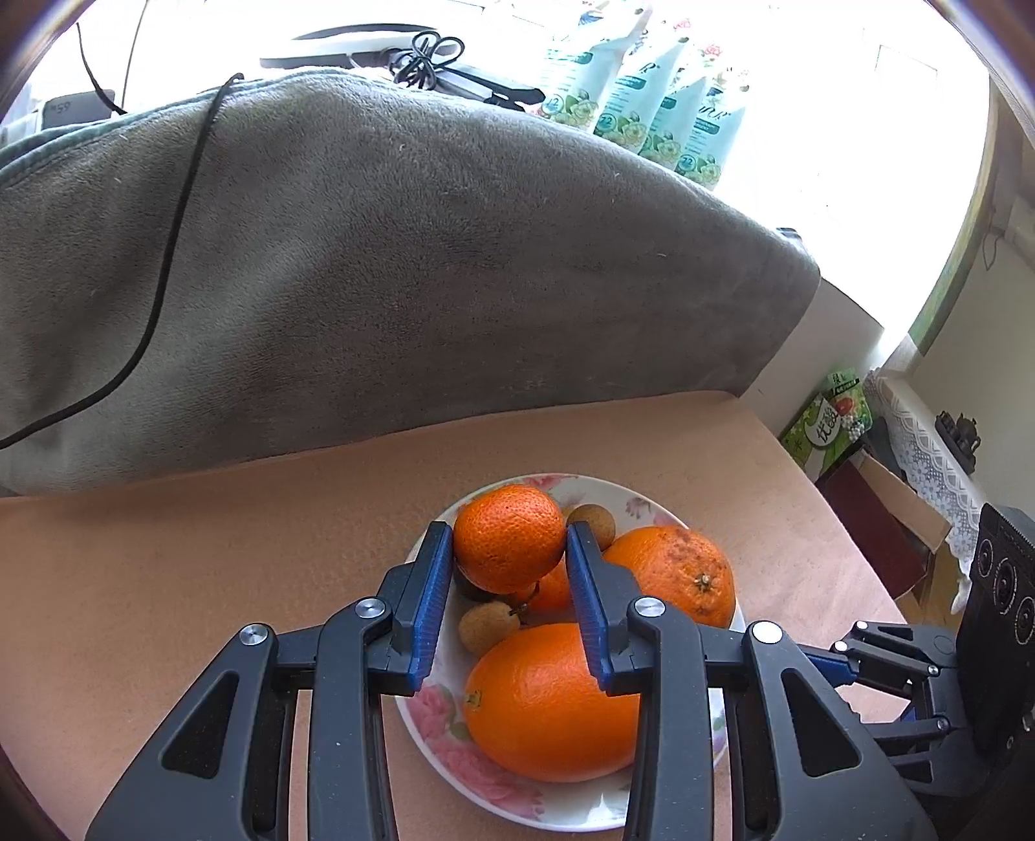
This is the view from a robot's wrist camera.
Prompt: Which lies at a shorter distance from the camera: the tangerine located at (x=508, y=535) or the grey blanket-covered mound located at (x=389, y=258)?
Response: The tangerine.

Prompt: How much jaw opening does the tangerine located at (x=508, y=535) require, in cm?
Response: 3.5 centimetres.

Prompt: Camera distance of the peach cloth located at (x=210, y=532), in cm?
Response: 15.8 centimetres.

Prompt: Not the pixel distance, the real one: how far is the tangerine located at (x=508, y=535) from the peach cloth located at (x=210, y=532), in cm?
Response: 16.2 centimetres.

